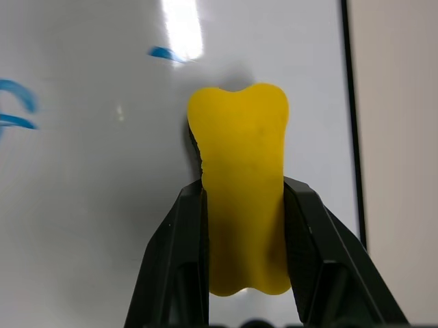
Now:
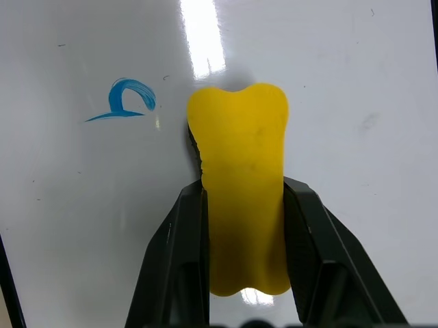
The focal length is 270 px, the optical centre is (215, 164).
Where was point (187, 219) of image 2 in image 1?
on the gripper
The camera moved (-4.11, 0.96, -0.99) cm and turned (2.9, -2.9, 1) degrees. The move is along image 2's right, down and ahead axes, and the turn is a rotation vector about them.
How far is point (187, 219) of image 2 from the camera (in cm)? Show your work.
Same point in image 1: it moves with the camera, so can't triangulate
Depth by eye ≈ 7.2 cm
